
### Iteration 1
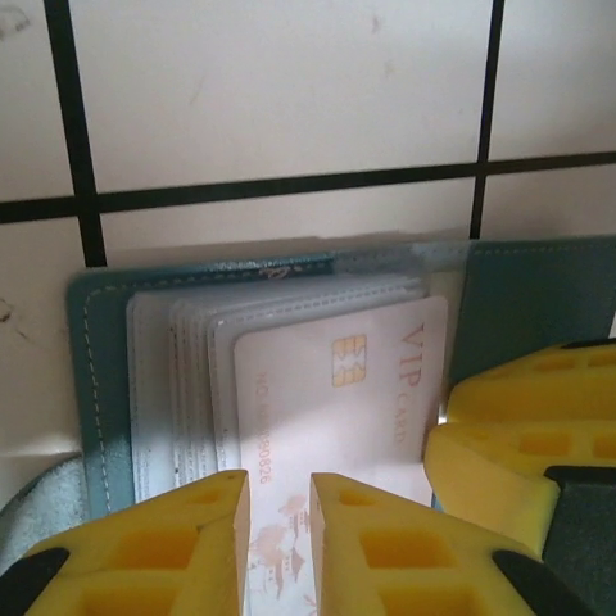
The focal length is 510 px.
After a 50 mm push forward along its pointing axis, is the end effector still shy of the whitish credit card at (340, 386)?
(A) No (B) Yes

(A)

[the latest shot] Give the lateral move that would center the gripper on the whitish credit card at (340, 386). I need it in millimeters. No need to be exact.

Right by 14 mm


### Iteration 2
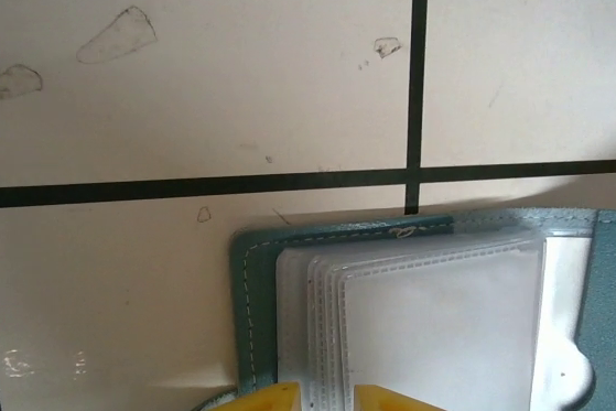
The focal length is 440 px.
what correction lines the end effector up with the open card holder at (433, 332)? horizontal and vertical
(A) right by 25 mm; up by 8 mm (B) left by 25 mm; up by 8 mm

(A)


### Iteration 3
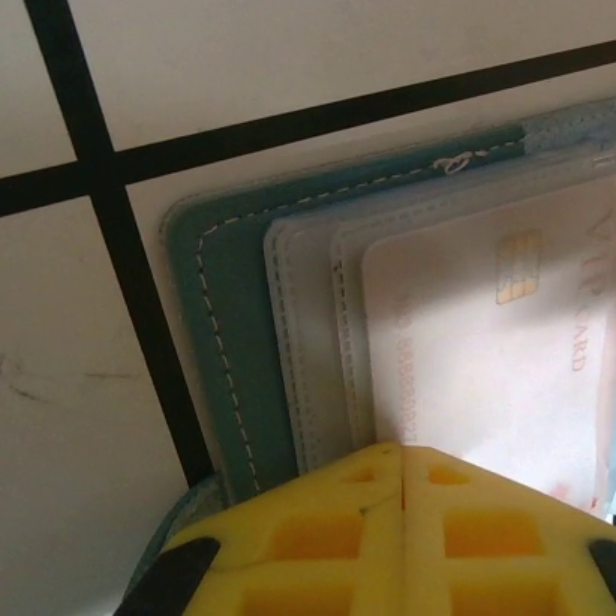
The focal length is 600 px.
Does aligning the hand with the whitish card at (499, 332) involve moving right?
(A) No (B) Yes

(B)

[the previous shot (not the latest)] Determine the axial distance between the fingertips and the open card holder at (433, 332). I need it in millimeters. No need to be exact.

15 mm


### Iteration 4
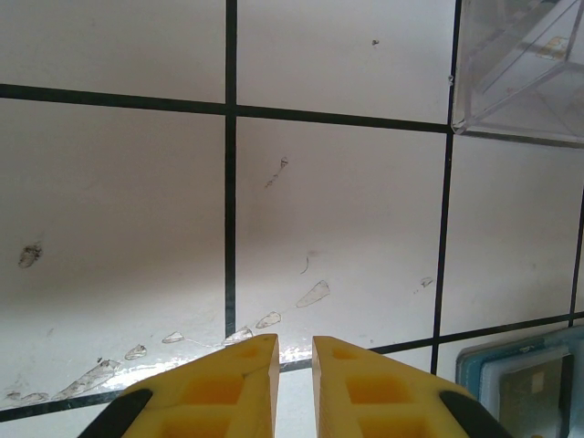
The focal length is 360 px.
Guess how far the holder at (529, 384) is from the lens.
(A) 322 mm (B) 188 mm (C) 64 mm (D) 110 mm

(B)

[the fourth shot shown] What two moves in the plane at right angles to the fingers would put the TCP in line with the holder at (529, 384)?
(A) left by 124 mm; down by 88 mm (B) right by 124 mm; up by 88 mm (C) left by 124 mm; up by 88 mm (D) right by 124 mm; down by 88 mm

(D)

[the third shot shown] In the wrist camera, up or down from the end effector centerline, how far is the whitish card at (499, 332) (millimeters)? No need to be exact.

Up by 20 mm

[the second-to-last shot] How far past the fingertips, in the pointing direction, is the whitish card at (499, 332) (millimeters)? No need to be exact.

11 mm

